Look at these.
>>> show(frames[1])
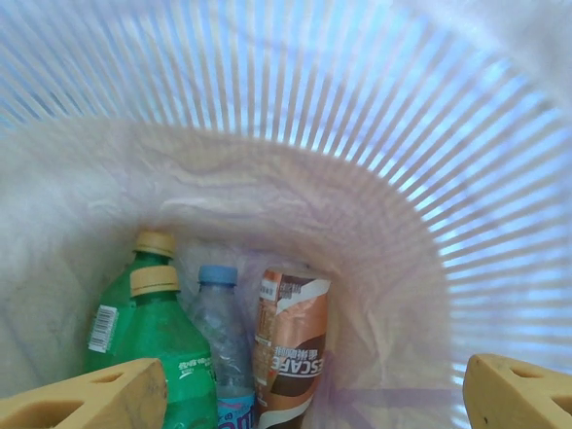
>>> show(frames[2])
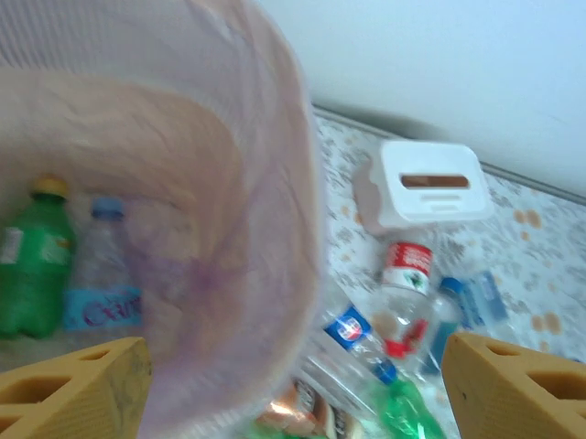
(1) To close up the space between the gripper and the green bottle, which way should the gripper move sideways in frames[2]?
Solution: Left
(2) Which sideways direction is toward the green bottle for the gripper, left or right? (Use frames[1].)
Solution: Left
